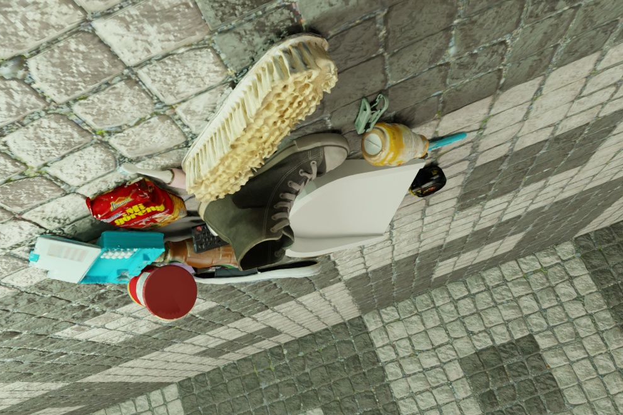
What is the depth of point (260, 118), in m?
0.640
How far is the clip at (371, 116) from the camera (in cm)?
77.6
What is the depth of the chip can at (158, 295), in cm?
99.2
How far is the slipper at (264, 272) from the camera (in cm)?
116.5
